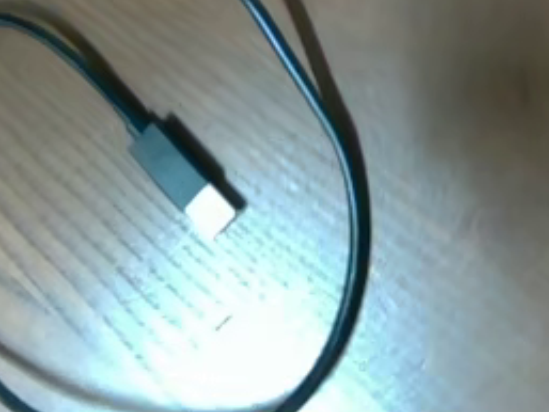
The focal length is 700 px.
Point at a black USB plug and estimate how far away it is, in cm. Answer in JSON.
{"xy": [180, 167], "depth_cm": 21.6}
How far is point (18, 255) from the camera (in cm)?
24.3
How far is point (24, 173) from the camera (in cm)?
24.3
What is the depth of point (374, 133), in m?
0.20
